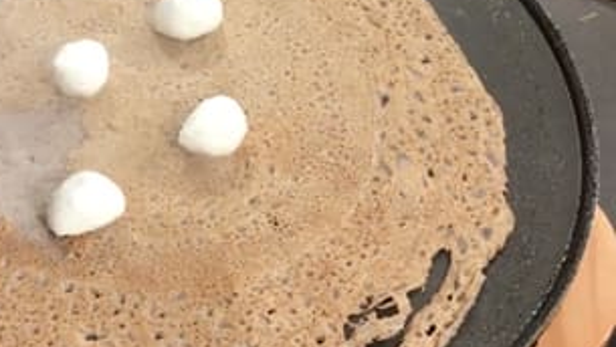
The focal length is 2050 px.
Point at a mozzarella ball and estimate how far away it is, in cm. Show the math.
Position in the image: (83, 204)
Endpoints: (47, 220), (120, 188)
Span in the image = √((120 − 47)² + (220 − 188)²) = 80 px
True span ≈ 2.8 cm
Depth = focal length × true span / span in the image = 2050 × 2.8 / 80 = 71.8 cm
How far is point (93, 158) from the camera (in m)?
0.754
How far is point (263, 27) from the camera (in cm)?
80.3
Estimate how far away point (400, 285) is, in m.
0.726
